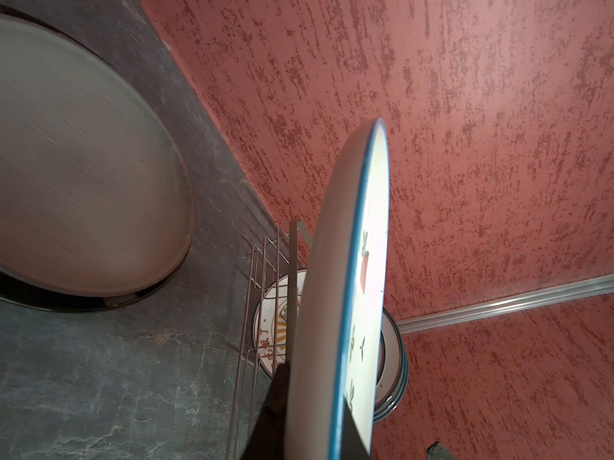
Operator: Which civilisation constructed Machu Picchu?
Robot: Machu Picchu was constructed by the Inca civilisation.
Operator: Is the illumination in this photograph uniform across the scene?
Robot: No, the illumination is uneven, with some areas brighter and others in shadow.
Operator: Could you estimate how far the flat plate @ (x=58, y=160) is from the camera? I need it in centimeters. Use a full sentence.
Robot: From the lens, the flat plate @ (x=58, y=160) is about 19.8 cm away.
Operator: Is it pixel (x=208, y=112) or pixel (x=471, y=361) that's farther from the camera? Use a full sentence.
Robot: Of the two, pixel (x=208, y=112) and pixel (x=471, y=361), the farther is pixel (x=471, y=361).
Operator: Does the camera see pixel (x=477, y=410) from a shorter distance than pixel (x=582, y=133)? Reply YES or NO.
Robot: NO.
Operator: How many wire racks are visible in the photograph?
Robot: There is one wire rack visible.
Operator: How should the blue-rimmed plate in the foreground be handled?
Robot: Grip firmly but gently; avoid knocks.
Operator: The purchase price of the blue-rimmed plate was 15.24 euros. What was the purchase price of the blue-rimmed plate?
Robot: The purchase price of the blue-rimmed plate was 15.24 euros.
